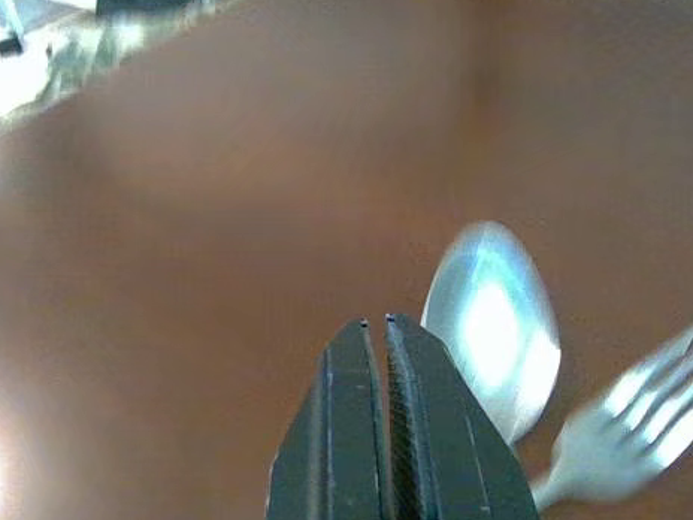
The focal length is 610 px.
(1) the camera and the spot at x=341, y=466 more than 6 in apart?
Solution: Nope
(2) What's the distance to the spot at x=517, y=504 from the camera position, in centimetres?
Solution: Around 7.0 cm
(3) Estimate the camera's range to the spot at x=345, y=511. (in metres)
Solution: Around 0.065 m
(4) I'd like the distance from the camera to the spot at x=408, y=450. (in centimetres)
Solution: Around 7.5 cm
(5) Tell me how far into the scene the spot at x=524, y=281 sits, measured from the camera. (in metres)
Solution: Around 0.190 m
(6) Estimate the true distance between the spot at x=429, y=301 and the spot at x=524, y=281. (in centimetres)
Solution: Around 3.1 cm
